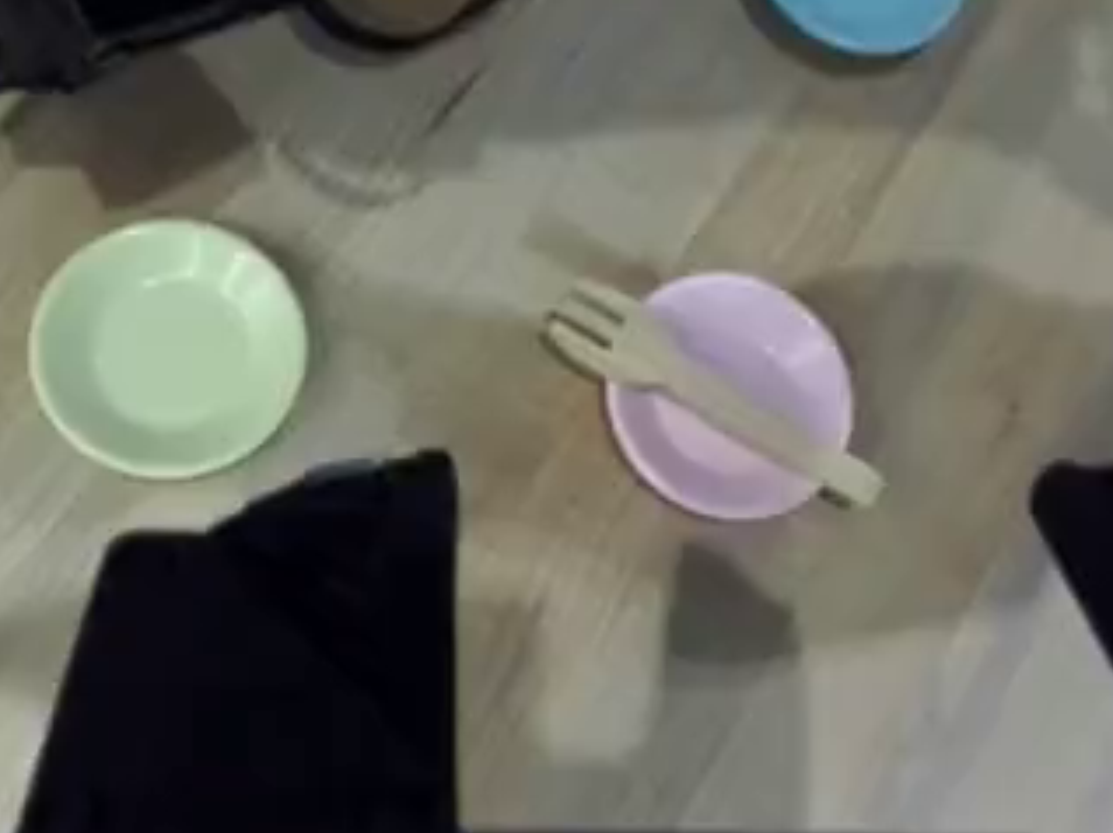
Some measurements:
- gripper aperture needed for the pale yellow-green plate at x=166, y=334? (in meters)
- 0.079 m, roughly.
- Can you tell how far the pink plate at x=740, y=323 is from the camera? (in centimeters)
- Maybe 40.6 cm.
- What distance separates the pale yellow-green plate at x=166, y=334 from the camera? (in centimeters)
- Around 38.0 cm.
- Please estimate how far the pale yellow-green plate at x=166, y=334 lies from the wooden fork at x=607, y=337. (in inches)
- Around 5.2 in.
